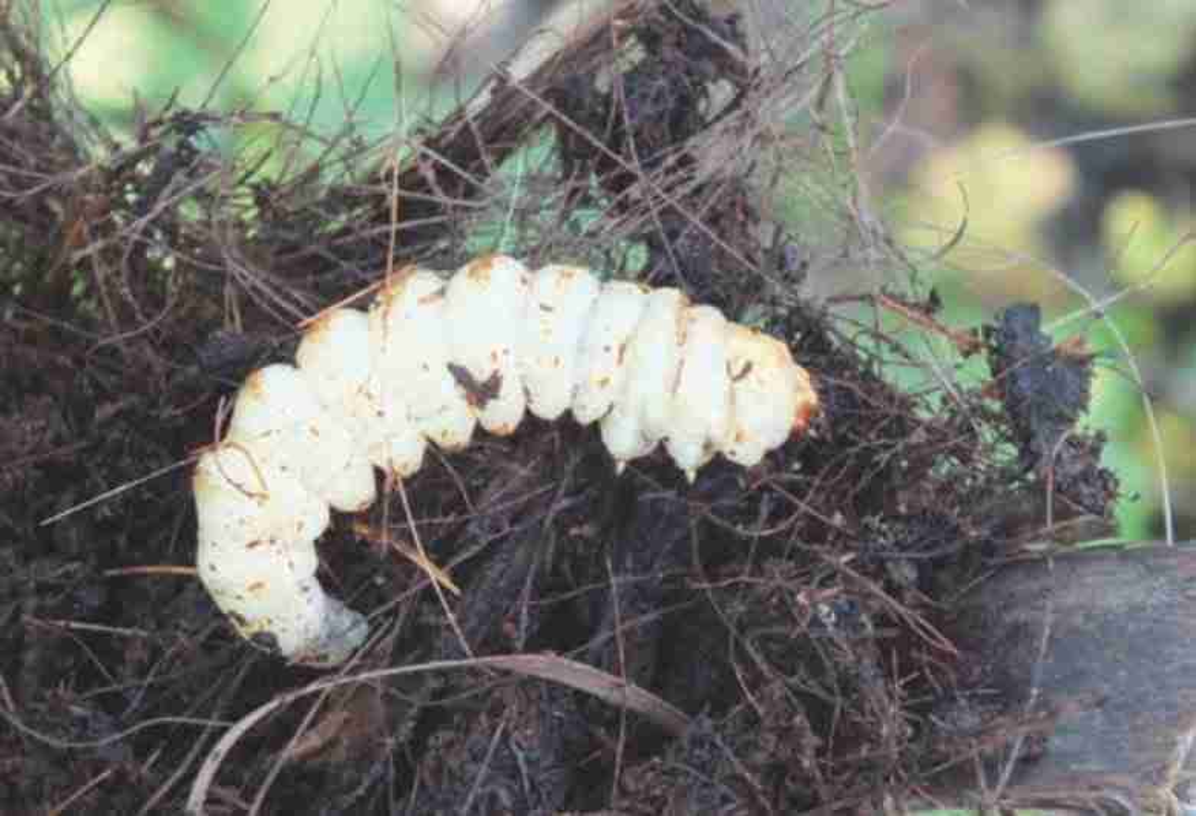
| the larva body seen at (x=451, y=394) depth value (cm) | 15.8 |
| the larva body seen at (x=451, y=394)_width (cm) | 1.2 |
